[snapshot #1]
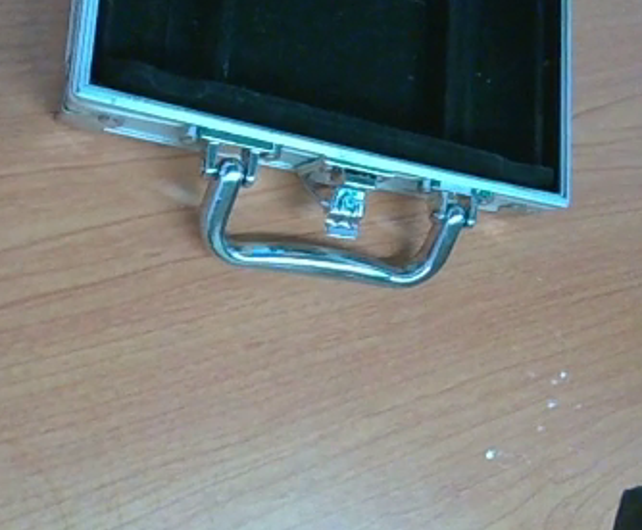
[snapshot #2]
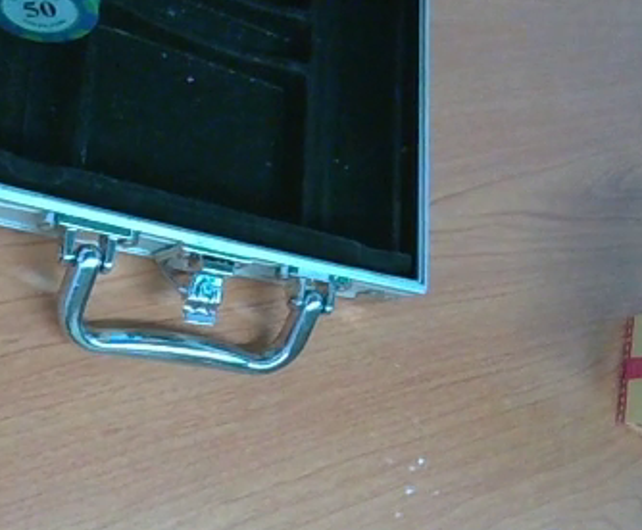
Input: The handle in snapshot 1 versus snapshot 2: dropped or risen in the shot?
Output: risen
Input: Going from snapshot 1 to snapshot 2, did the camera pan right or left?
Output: right
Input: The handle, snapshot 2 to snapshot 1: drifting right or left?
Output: right
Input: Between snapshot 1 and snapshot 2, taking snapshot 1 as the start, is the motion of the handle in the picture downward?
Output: yes
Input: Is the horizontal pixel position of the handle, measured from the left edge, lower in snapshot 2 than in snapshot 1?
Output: yes
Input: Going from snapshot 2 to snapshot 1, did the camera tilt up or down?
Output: down
